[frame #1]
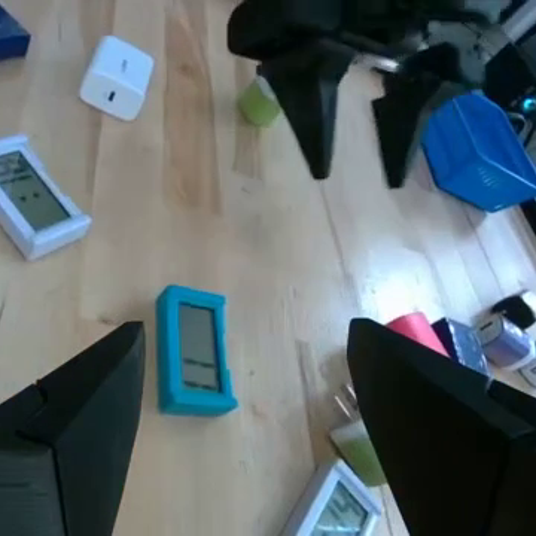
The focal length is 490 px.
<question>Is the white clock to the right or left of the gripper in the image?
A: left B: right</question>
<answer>A</answer>
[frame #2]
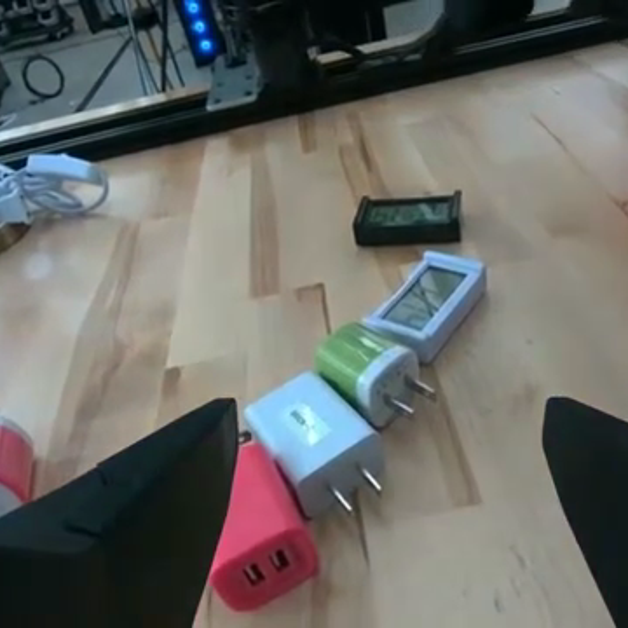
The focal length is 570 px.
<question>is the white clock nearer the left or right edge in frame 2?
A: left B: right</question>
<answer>B</answer>
